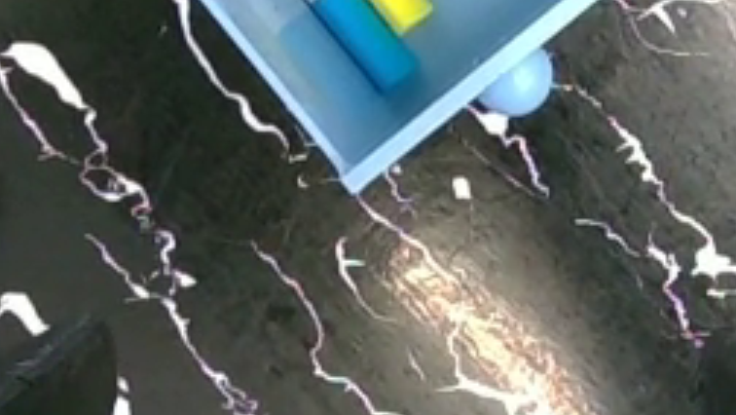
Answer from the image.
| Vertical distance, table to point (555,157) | 0.0 cm. |
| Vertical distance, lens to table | 31.1 cm. |
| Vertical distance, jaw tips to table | 16.9 cm. |
